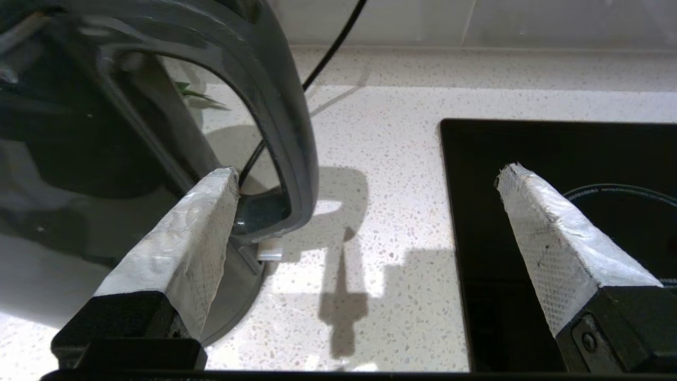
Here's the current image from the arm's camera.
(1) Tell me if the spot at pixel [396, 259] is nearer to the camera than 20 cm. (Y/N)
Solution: N.
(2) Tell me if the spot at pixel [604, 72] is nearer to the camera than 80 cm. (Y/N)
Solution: Y.
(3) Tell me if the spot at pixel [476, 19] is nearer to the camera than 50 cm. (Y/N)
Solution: Y.
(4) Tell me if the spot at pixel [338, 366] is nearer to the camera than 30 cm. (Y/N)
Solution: Y.
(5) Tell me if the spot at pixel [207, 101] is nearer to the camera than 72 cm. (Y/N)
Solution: Y.
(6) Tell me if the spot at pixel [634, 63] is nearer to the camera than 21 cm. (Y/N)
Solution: N.
